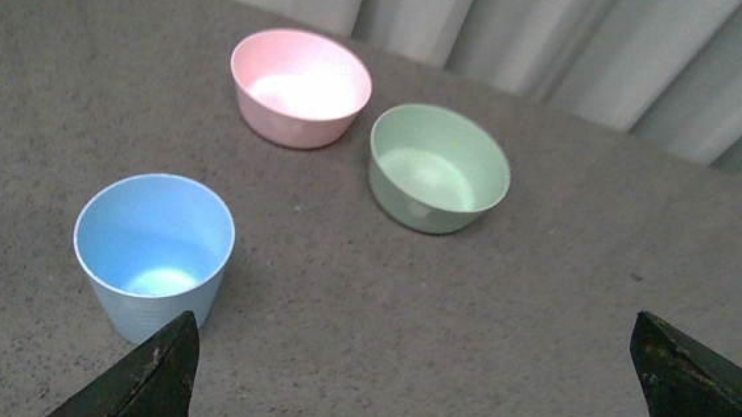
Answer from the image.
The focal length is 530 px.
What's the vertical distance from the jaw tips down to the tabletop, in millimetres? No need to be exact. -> About 223 mm
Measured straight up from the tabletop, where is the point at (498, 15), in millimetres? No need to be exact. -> About 65 mm
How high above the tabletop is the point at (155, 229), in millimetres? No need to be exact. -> About 41 mm
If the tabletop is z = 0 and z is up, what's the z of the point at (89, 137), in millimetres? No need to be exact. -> About 0 mm
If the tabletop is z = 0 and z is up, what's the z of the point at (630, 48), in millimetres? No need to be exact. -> About 81 mm
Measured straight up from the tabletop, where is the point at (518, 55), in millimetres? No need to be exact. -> About 36 mm
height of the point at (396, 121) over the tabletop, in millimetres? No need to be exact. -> About 37 mm
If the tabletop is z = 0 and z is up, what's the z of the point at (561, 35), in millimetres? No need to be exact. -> About 73 mm
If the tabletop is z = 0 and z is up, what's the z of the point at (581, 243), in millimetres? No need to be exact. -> About 0 mm
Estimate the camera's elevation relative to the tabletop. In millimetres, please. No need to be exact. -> About 308 mm
